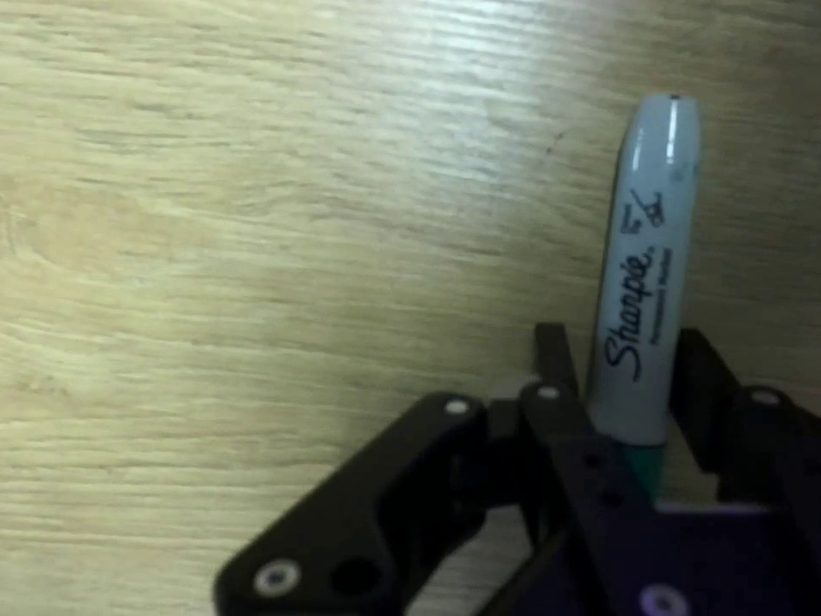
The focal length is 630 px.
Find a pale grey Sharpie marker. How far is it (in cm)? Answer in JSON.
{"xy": [646, 257], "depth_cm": 15.3}
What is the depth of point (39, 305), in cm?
17.4
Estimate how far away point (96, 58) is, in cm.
16.2
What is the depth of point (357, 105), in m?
0.17
